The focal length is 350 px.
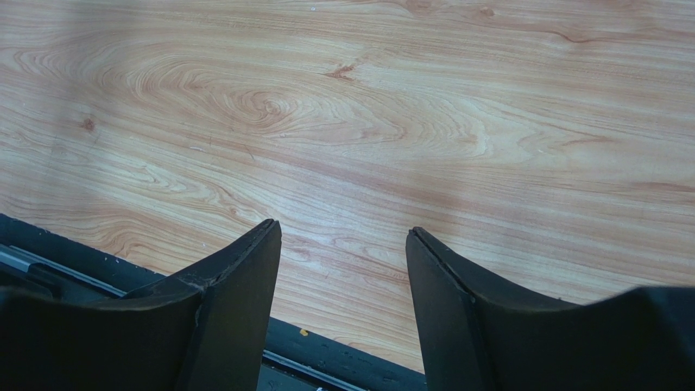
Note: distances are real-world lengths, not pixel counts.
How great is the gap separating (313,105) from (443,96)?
10.0 cm

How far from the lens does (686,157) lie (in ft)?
0.692

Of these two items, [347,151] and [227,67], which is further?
[227,67]

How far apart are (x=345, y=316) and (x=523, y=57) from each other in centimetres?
22.5

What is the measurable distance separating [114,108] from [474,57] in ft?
1.073

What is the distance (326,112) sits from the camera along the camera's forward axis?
276 millimetres

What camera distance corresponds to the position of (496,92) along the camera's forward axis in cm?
24.2

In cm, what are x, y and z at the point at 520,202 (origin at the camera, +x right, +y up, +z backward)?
(12.0, -0.6, -23.5)

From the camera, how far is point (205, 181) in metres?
0.305

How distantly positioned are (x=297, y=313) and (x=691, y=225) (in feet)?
0.875

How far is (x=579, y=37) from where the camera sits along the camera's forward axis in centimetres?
22.8

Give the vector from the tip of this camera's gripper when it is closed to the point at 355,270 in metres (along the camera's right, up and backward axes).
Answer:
(0.010, -0.040, -0.116)

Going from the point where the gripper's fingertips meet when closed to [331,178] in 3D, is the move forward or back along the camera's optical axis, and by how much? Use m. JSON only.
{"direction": "forward", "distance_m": 0.124}

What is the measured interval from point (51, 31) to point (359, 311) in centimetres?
42.1

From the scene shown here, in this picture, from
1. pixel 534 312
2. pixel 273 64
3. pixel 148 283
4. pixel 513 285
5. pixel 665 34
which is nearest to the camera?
pixel 534 312

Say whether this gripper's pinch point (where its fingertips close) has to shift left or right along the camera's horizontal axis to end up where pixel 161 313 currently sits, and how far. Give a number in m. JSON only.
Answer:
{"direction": "left", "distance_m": 0.029}

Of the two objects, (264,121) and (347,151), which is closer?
(347,151)

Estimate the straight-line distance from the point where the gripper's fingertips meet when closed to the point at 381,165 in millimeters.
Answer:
123

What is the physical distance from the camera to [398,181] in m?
0.259

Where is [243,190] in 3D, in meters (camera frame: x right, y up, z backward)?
(-0.084, 0.003, -0.294)

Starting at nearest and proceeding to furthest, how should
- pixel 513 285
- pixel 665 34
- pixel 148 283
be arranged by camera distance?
pixel 513 285 < pixel 665 34 < pixel 148 283

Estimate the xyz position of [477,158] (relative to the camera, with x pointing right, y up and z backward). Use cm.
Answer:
(9.4, 2.5, -24.4)

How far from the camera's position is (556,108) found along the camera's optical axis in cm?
23.1

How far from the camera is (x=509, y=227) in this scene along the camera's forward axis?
0.237 metres

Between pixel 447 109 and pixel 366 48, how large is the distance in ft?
0.257

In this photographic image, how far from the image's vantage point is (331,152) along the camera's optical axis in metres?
0.274

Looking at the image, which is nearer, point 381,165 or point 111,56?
point 381,165
